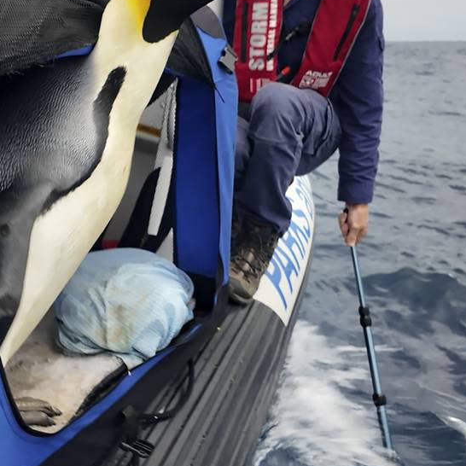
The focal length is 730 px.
Input: From this vantage point, how far off is the hiking boot at (x=249, y=259) in m? No need to be exact. Just the number.
Output: 2.0
Input: narrower than 0.05 m, the hiking boot at (x=249, y=259)?
Output: No
